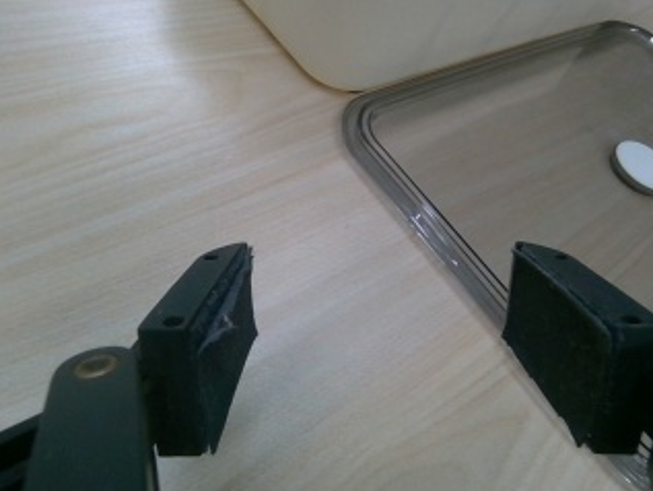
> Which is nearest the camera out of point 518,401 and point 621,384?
point 621,384
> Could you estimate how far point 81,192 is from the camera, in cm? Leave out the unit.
15.9
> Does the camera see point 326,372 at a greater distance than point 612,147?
no
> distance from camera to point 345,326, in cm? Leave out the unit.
15.6
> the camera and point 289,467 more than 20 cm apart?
no
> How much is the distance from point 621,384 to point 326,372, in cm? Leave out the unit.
9.3
